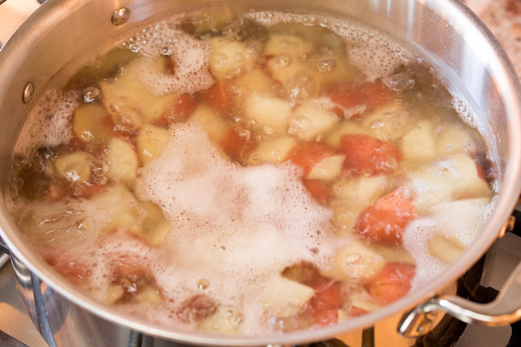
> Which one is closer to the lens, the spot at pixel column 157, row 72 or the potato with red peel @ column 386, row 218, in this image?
Going with the potato with red peel @ column 386, row 218.
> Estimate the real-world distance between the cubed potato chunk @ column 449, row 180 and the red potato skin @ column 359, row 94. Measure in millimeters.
Close to 78 millimeters.
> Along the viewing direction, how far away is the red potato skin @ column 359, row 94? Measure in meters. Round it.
About 0.44 meters from the camera.
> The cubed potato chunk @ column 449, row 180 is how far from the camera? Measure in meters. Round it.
It's 0.40 meters away.
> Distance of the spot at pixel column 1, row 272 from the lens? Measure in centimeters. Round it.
46 centimeters or so.
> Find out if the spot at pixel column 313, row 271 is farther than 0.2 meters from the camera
yes
